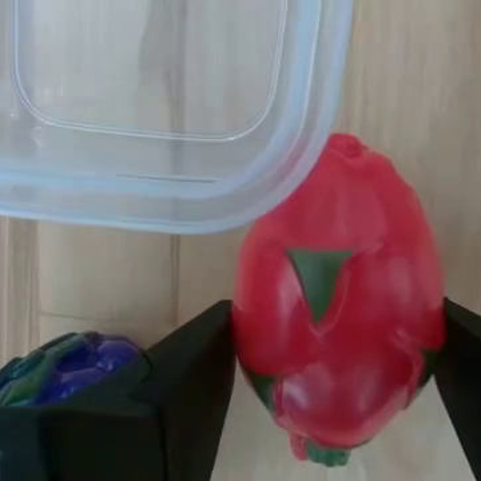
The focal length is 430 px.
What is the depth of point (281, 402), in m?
0.087
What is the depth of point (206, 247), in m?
0.129
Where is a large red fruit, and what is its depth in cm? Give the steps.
Position in the image: (338, 321)
Edge pixels: (258, 396), (422, 212)
Apparent size = √((422 - 258)² + (396 - 212)²) = 246 px
Physical size ≈ 5.2 cm
Depth = focal length × physical size / apparent size = 430 × 5.2 / 246 = 9.1 cm
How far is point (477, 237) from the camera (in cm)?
11.8
